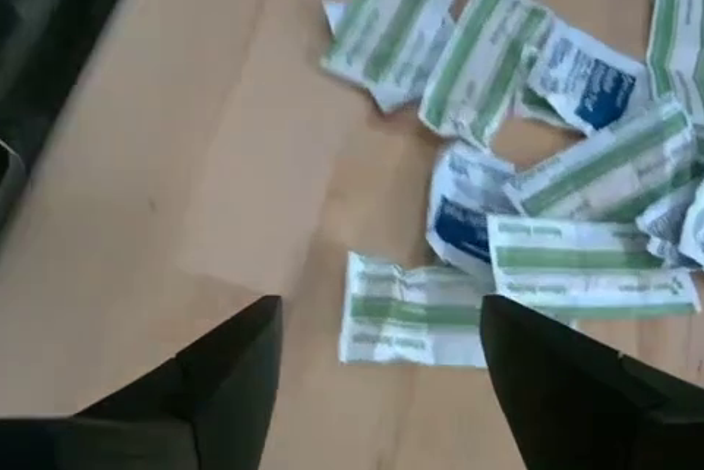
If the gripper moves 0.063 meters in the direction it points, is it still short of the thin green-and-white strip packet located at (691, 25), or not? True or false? True.
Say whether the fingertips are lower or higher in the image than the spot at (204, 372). Higher.
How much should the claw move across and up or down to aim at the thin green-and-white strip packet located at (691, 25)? 0.149 meters right, then 0.069 meters up.
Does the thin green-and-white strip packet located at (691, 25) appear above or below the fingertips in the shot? Above.
